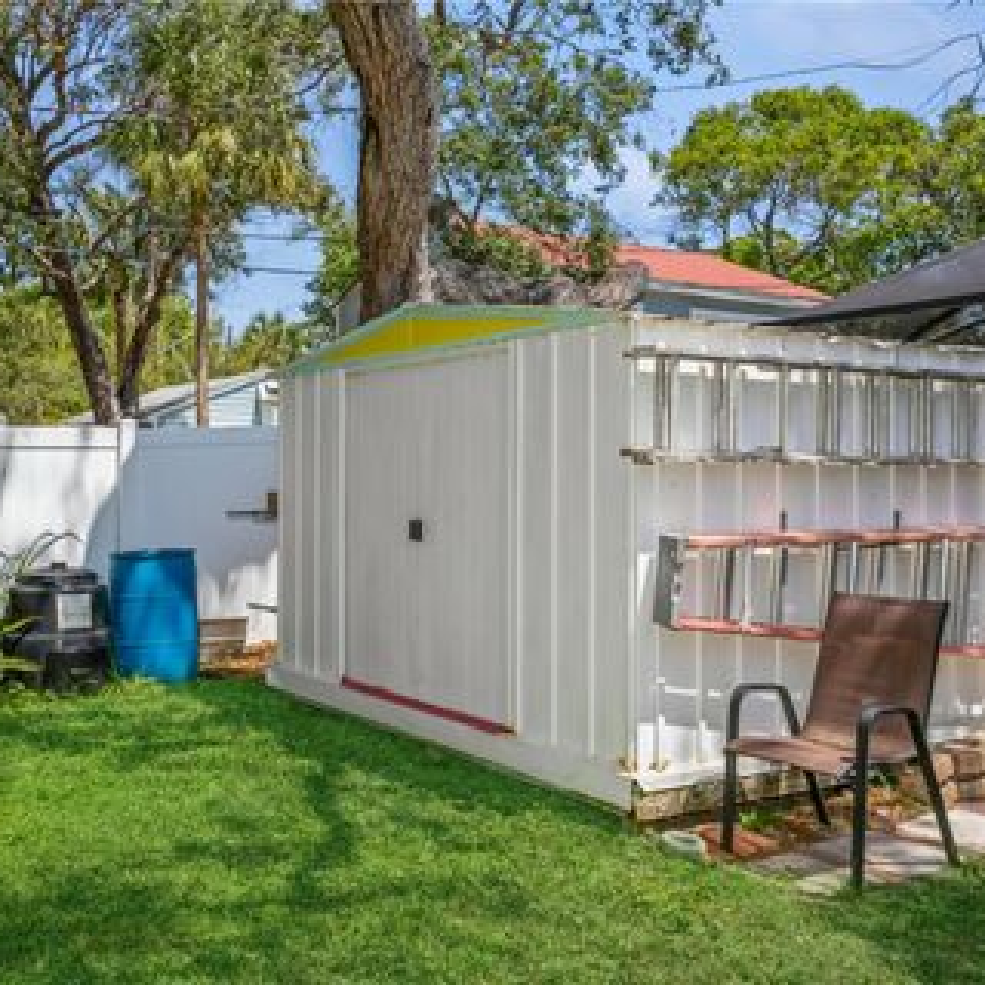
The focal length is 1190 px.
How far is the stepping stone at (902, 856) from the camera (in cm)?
437.5
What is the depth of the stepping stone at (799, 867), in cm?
430.1
